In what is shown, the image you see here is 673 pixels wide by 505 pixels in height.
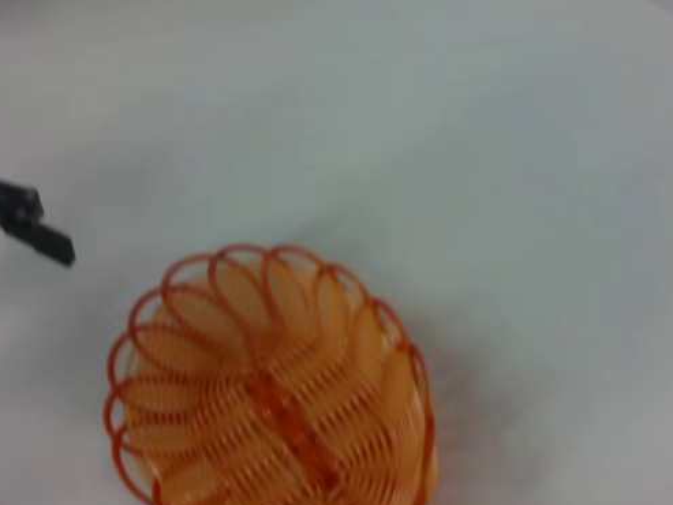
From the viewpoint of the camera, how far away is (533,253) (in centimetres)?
39.3

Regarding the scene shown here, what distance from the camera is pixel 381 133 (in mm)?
466

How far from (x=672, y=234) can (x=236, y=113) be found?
26.5 centimetres

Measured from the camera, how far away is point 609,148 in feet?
1.355

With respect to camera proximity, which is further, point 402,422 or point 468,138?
point 468,138

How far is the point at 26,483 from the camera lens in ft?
1.345

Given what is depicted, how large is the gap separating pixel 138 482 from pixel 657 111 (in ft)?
1.022

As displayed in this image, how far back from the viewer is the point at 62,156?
0.538 m

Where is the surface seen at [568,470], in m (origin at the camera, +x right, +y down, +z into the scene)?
(0.094, 0.088, 0.333)

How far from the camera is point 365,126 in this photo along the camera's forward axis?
0.473 m

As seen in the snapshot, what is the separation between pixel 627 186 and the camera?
1.303 feet

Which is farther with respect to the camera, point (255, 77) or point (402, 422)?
point (255, 77)

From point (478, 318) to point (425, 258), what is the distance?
4.5 cm

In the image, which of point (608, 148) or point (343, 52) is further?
point (343, 52)

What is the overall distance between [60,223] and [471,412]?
0.281 meters

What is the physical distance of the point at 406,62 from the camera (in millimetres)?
491

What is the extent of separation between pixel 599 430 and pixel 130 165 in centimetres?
31.9

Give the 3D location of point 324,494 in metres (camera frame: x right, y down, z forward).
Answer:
(-0.005, 0.100, 0.342)

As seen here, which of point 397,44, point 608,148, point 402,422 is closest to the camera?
point 402,422

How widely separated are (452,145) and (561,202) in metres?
0.072

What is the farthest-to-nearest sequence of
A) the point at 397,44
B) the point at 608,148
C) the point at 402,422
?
the point at 397,44 > the point at 608,148 > the point at 402,422

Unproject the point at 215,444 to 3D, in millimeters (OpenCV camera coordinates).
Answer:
(-53, 84, 364)

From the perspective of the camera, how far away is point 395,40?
0.504 m
